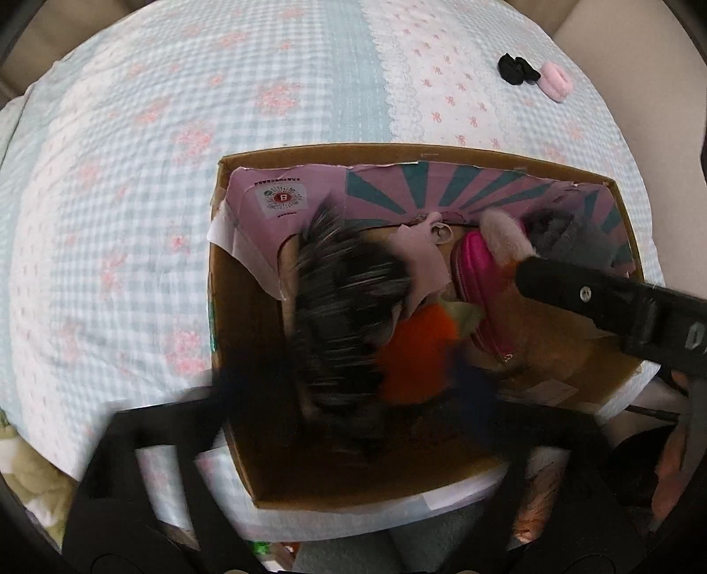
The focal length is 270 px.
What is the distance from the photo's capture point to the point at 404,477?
10.3 cm

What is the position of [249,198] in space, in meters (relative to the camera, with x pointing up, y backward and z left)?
(0.041, -0.141, 0.058)

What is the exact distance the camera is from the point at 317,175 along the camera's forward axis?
0.14 metres

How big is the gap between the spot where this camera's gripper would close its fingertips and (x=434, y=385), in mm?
63

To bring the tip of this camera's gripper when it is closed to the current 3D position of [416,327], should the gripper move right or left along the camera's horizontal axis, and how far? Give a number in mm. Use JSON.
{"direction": "right", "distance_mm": 36}

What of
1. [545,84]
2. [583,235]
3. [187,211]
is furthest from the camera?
[545,84]

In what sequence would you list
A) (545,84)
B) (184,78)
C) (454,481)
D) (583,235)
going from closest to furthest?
(454,481) < (583,235) < (184,78) < (545,84)

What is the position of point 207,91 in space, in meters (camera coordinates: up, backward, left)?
(0.208, -0.230, 0.169)

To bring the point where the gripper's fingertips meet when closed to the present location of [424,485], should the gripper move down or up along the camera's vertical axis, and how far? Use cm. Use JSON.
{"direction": "down", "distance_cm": 6.6}

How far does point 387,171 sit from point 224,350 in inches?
4.80

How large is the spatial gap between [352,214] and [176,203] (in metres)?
0.17

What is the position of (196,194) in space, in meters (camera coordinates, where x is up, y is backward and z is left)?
(0.069, -0.210, 0.142)

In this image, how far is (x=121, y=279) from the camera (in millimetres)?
185

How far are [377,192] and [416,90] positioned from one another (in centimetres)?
19.8

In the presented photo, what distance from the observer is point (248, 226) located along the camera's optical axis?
14.4 centimetres

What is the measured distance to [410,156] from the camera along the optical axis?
0.439 feet

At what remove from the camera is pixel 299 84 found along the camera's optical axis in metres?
0.24

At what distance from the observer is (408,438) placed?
14.5cm

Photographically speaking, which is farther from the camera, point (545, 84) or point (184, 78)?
point (545, 84)

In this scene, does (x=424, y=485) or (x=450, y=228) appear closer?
(x=424, y=485)

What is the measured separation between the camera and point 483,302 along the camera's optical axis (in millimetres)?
183

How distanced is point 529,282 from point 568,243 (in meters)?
0.11

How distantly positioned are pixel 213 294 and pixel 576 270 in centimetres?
15.3

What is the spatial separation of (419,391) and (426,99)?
0.29m

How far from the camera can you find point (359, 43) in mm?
266

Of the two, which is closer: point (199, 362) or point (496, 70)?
point (199, 362)

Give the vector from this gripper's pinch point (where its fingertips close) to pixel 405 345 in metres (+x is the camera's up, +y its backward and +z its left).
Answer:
(-0.008, -0.018, -0.030)
